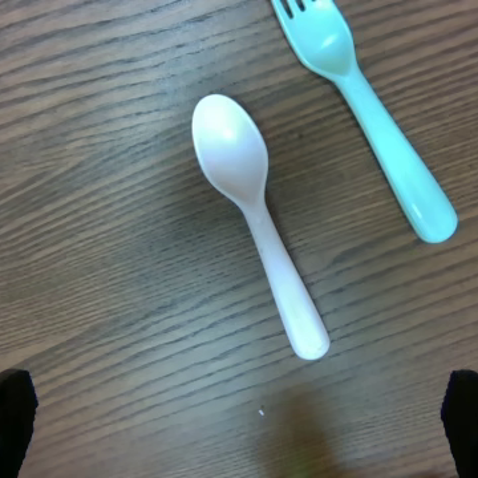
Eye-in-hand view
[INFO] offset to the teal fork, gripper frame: 3.5 cm to the right, 7.7 cm up, 14.0 cm forward.
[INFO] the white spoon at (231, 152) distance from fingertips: 13.1 cm.
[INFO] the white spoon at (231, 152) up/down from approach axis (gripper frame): 2.3 cm up.
